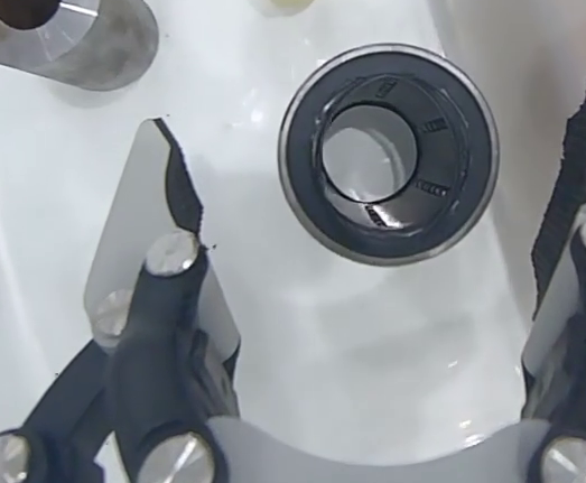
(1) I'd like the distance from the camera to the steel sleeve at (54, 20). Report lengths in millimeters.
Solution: Roughly 142 millimetres from the viewpoint.
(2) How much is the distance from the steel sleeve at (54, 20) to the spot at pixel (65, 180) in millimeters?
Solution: Looks like 71 millimetres.
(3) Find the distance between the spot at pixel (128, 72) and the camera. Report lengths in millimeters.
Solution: The depth is 186 millimetres.
